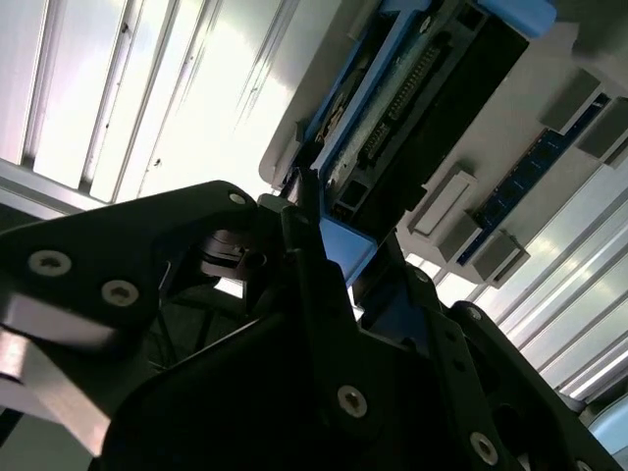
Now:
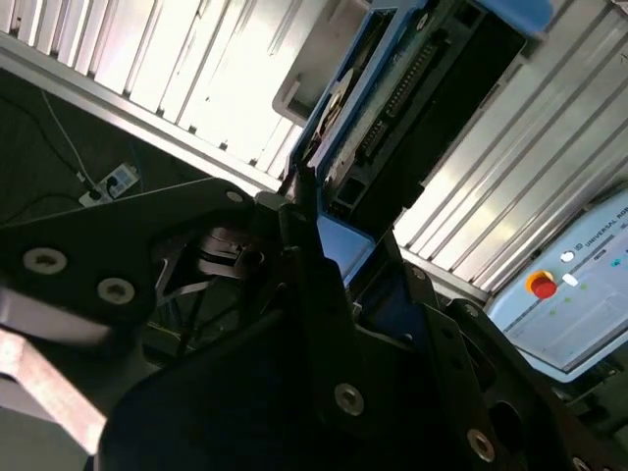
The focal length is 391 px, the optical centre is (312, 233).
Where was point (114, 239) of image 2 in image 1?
on the gripper
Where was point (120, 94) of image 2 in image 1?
[17, 164]
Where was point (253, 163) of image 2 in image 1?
hidden
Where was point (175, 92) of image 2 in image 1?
[103, 157]
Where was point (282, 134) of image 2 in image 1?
hidden
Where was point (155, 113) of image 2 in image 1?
[77, 189]
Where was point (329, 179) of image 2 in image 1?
moved
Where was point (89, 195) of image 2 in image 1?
hidden
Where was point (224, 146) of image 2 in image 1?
hidden
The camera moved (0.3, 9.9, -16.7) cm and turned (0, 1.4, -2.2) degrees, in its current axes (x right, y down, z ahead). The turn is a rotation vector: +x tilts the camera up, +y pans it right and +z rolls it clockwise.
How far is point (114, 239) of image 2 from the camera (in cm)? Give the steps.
Match in image 1: it moves with the camera, so can't triangulate
Depth by eye ≈ 7.5 cm
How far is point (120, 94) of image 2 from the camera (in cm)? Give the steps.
Match in image 1: (17, 164)
Lens distortion: small
With the camera's turn undone = (17, 164) rotated by (0, -1.4, 2.2) degrees = (5, 151)
Parallax in x = 5 - 120 = -115 px
Pixels from centre = 5 - 312 = -307 px
Depth = (focal length · move right - pixels from centre · move ahead) / parallax = (391 · 0.3 - (-307) · (-16.7)) / (-115) = (117.3 - 5126.9) / (-115) = -5009.6 / (-115) = 43.6 cm
